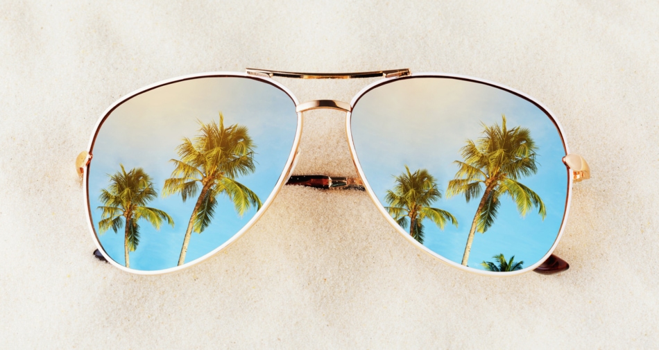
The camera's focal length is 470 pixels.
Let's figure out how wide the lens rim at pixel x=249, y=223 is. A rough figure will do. approximately 7 cm
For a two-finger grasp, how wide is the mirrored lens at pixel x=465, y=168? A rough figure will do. approximately 7 cm
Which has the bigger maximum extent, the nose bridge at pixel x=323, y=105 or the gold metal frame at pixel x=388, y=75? the gold metal frame
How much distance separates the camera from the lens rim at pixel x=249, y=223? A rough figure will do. approximately 13 cm
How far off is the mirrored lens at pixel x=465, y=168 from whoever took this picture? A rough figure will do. approximately 13 cm
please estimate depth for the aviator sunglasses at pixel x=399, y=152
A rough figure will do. approximately 13 cm
